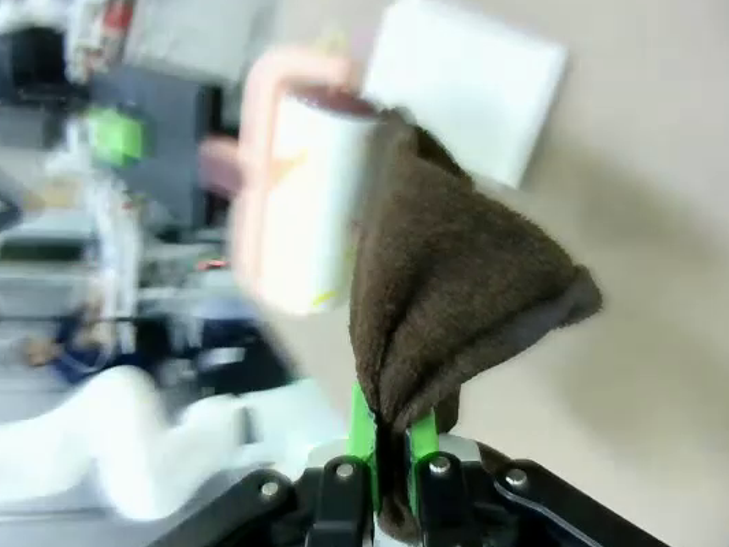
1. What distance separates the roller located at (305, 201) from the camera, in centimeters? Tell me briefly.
The depth of the roller located at (305, 201) is 21.2 cm.
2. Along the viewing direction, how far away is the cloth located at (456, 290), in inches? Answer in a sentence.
The cloth located at (456, 290) is at a depth of 4.7 in.
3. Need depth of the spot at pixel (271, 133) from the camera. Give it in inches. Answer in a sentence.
The spot at pixel (271, 133) appears at a camera distance of 8.2 in.
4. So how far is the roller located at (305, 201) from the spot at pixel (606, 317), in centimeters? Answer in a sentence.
The straight-line distance between the roller located at (305, 201) and the spot at pixel (606, 317) is 21.4 cm.
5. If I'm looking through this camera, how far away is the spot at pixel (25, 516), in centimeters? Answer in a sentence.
Measured from the camera, the spot at pixel (25, 516) is 217.1 cm away.
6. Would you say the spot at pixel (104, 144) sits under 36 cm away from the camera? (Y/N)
Y
